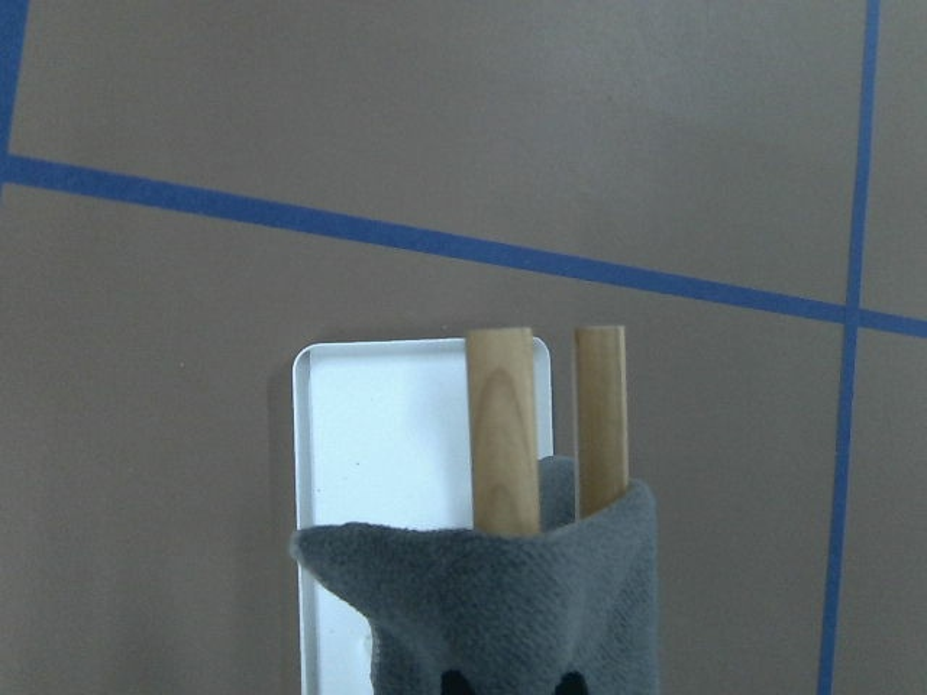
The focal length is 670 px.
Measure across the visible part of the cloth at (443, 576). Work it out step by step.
Real size ≈ 7.5 cm
Opposite edges: (316, 576), (655, 576)
Apparent size = 655 - 316 = 339 px
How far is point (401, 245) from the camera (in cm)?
27.4
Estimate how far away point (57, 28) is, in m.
0.232
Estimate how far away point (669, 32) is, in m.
0.324
